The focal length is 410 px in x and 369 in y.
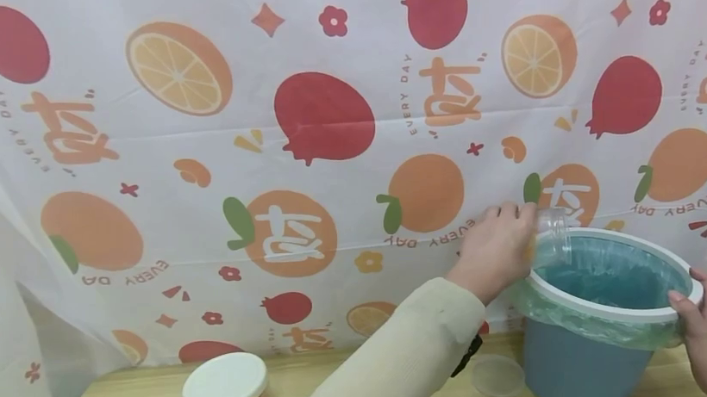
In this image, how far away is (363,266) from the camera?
0.611 m

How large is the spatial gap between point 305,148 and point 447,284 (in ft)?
0.891

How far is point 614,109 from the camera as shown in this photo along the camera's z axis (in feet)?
1.761

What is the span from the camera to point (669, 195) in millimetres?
605

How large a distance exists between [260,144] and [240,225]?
0.127 meters

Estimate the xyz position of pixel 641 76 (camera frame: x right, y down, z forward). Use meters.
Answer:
(0.396, -0.188, 0.516)

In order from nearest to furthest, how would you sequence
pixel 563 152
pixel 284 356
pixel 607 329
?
pixel 607 329 < pixel 563 152 < pixel 284 356

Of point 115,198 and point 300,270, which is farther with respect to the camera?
point 300,270

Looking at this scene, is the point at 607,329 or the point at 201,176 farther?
the point at 201,176

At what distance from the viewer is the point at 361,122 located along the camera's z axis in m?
0.513

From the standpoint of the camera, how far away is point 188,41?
0.473 metres

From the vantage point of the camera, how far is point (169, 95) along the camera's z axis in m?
0.501

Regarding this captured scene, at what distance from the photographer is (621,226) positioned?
2.058 feet

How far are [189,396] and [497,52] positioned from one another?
60.4 centimetres

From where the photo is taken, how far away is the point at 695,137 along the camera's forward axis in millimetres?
563

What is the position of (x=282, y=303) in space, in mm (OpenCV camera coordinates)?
(-106, 181, 644)

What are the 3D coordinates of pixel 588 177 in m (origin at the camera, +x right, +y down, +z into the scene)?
(0.362, -0.037, 0.581)

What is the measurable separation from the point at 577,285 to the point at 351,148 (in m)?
0.430

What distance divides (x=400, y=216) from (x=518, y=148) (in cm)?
19.5

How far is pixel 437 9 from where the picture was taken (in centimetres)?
46.4

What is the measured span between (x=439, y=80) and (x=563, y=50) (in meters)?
0.162

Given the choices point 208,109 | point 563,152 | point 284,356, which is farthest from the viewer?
point 284,356

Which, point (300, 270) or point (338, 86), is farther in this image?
point (300, 270)
